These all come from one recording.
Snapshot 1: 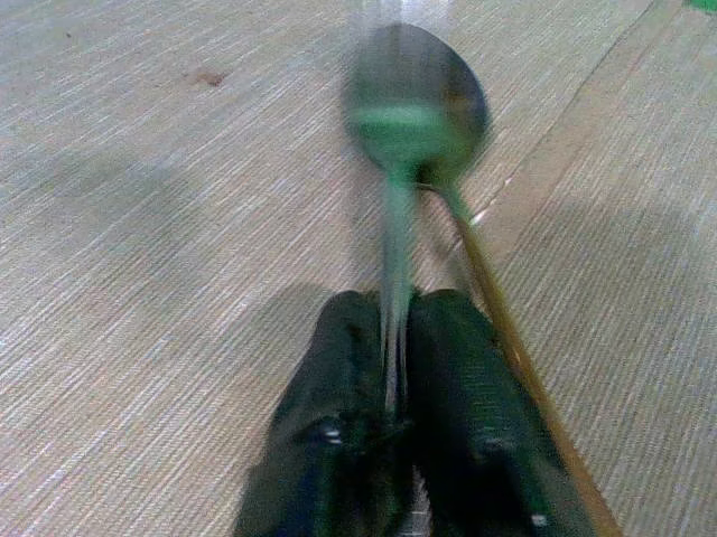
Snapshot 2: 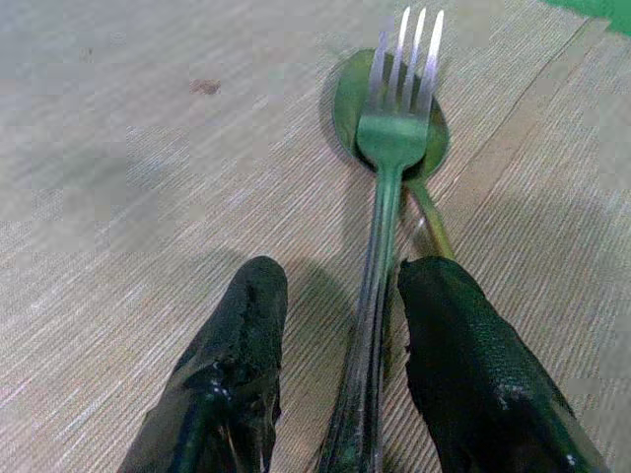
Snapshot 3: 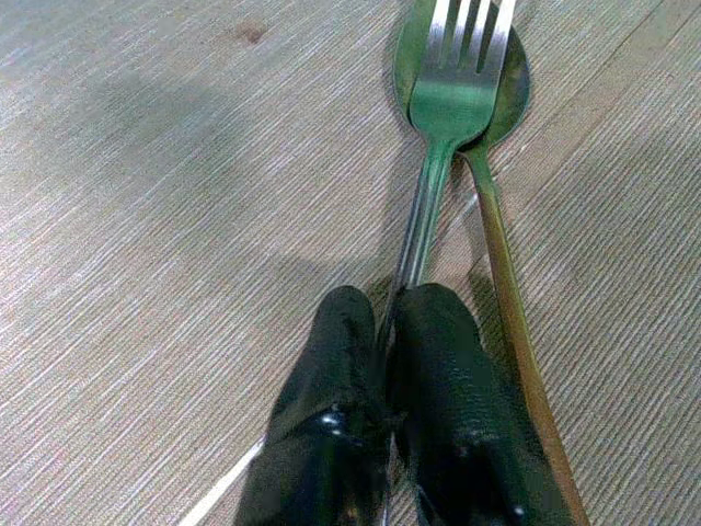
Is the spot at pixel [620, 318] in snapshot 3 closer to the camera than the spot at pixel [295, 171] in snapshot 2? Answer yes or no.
yes
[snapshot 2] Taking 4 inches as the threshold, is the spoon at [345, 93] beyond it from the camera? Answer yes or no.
yes
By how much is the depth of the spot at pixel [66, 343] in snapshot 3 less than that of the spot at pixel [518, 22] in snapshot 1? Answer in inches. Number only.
2.2
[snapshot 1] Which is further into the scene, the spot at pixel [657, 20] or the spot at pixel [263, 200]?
spot at pixel [657, 20]
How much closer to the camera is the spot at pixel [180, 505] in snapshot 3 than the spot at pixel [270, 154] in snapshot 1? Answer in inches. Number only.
1.4
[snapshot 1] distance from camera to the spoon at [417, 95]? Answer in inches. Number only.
5.1
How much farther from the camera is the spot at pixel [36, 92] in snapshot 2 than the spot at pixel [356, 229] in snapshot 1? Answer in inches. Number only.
1.3
